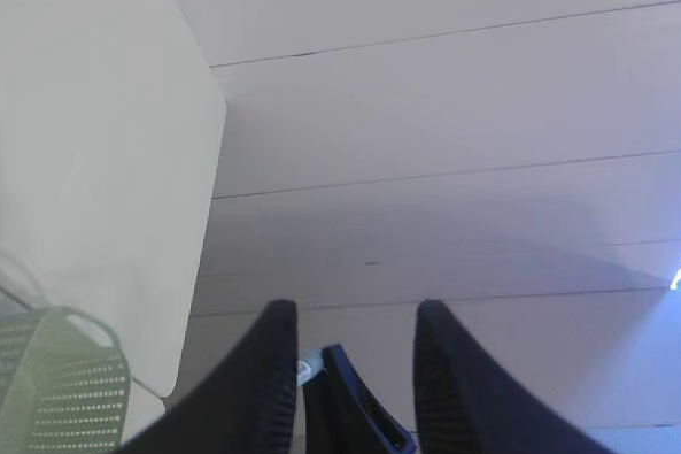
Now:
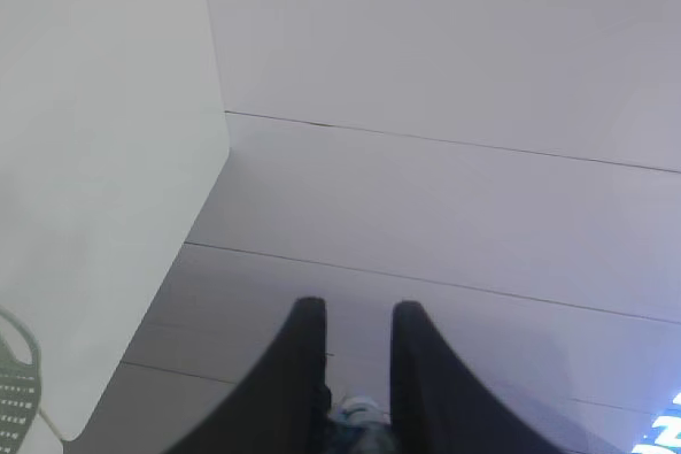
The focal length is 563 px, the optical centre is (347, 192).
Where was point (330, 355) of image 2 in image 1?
[374, 263]
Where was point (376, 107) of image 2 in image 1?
[351, 25]
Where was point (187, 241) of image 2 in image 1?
[214, 197]
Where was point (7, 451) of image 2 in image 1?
[117, 418]
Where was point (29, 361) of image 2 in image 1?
[110, 344]
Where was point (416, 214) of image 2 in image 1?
[418, 116]
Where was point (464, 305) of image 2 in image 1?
[485, 187]
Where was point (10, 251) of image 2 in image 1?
[63, 256]
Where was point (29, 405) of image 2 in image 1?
[122, 378]
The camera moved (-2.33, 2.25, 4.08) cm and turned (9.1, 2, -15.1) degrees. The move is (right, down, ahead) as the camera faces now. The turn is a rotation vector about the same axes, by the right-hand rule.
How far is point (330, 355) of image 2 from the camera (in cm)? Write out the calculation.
In image 1: (374, 263)
Lens distortion: small
With the camera's turn undone = (374, 263) rotated by (-9.1, -2, 15.1) degrees = (323, 358)
Parallax in x = 323 − 330 = -7 px, too small to triangulate
Estimated depth ≈ 161.3 cm
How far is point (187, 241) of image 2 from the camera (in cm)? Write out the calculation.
In image 1: (214, 197)
Lens distortion: small
With the camera's turn undone = (214, 197) rotated by (-9.1, -2, 15.1) degrees = (183, 248)
Parallax in y = 248 − 241 = 7 px, too small to triangulate
Estimated depth ≈ 137.5 cm
